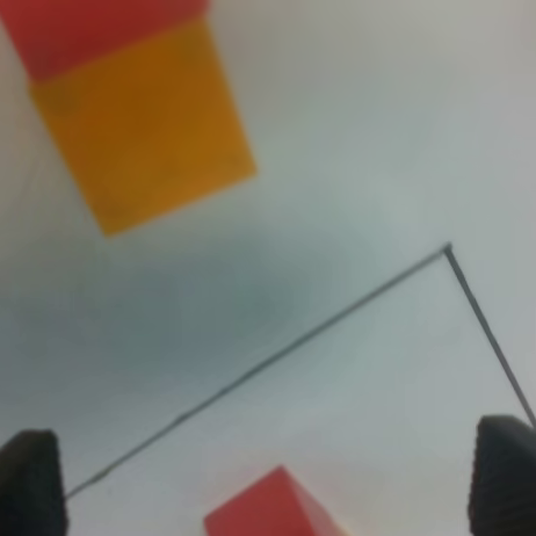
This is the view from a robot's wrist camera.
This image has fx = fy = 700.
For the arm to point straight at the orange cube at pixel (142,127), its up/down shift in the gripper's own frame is 4.7 centimeters up.
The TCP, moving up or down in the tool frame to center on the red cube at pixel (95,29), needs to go 6.7 centimeters up.
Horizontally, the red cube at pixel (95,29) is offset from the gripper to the left.
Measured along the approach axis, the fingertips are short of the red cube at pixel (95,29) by 5.5 centimeters.
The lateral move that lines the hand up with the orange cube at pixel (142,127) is 2.4 centimeters to the left.
